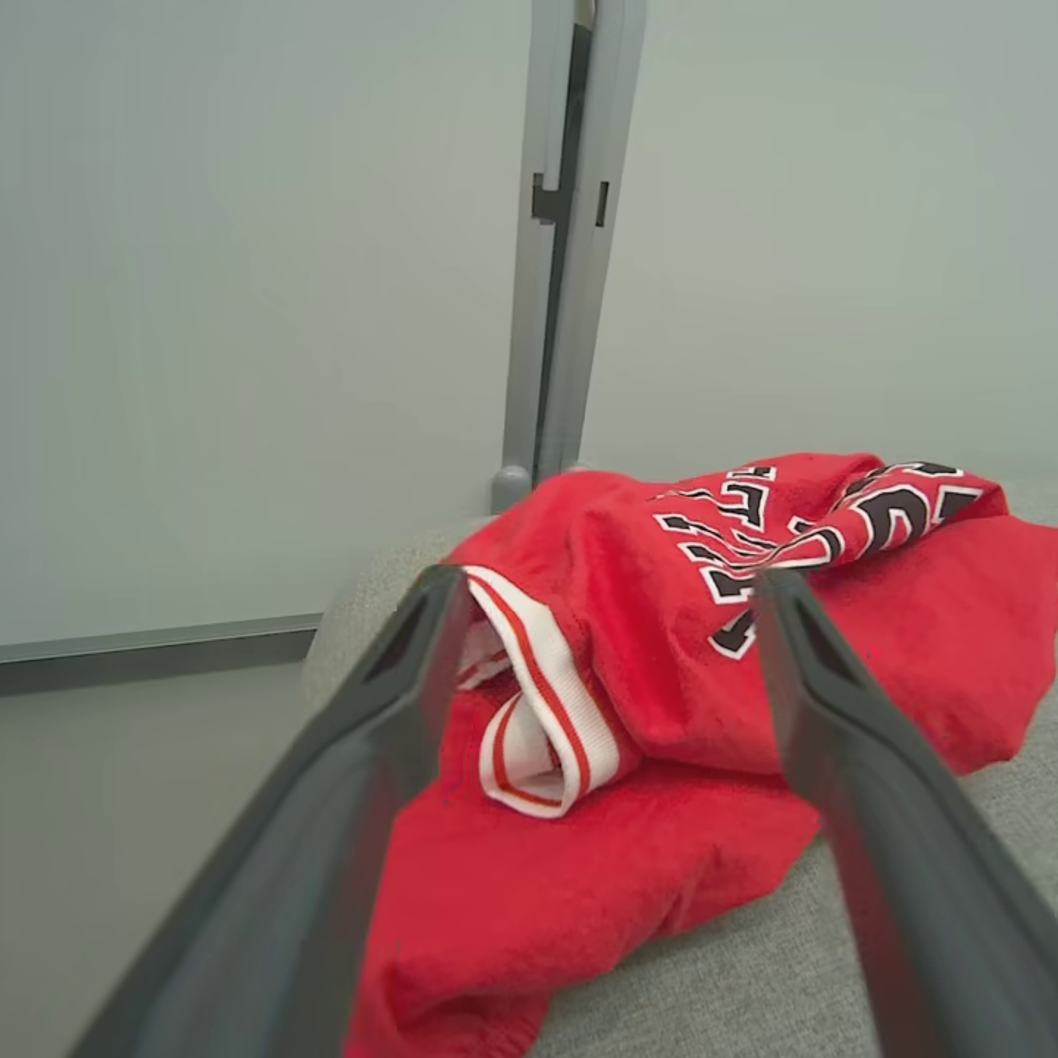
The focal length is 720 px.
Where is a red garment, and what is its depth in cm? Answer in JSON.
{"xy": [607, 722], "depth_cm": 19.6}
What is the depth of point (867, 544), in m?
0.247
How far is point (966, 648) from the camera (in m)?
0.231
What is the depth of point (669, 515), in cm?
24.3
